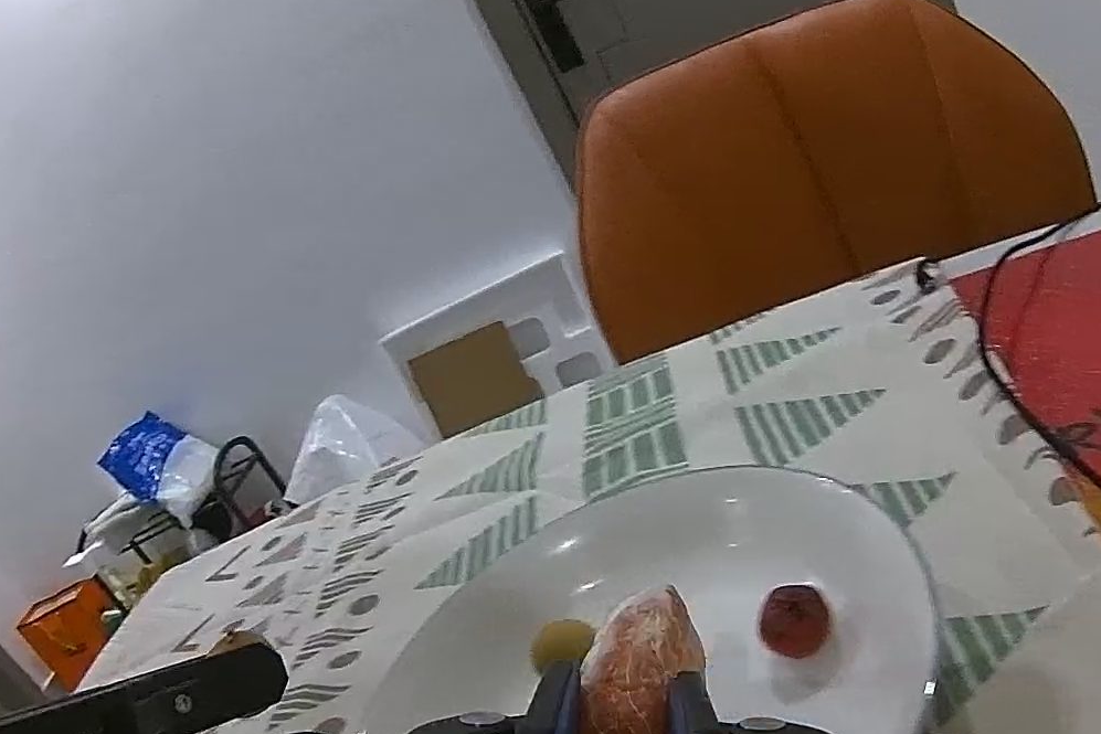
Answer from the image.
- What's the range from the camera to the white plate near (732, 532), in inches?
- Around 12.2 inches.
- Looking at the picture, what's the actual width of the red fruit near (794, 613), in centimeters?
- Around 2.3 centimeters.
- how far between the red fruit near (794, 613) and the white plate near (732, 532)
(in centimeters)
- Around 5.7 centimeters.
